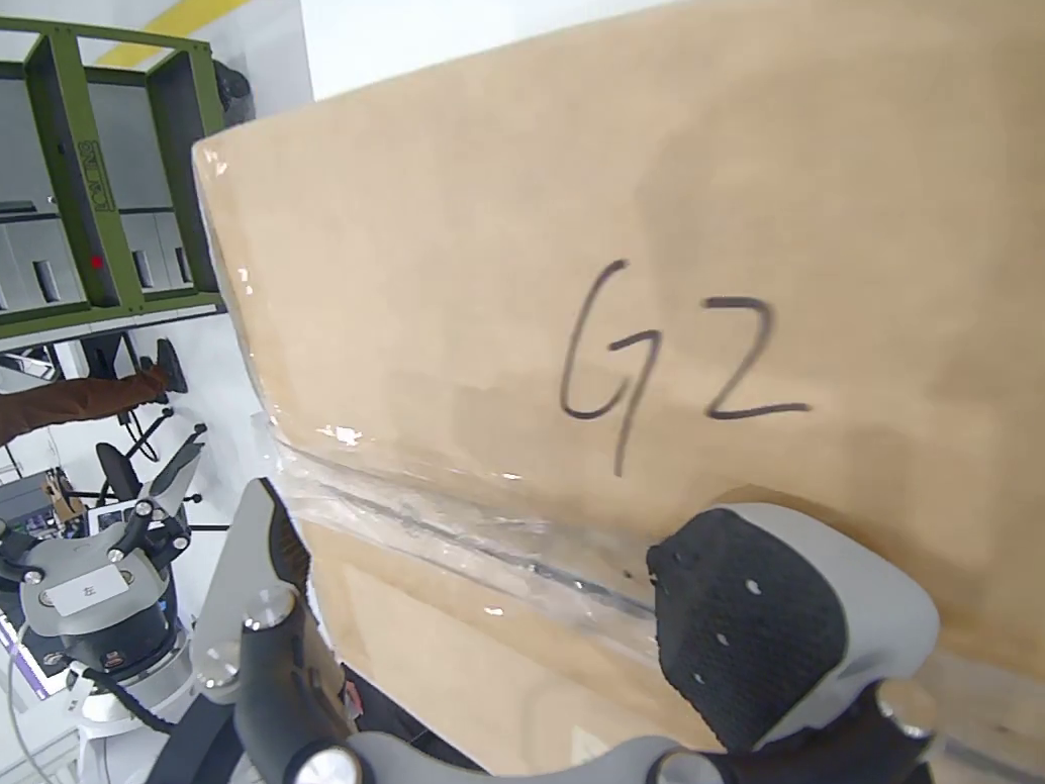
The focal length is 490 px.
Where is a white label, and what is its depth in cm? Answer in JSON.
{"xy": [101, 584], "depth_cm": 28.4}
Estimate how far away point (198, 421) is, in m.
2.462
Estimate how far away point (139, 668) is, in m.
0.303
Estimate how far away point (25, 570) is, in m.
0.270
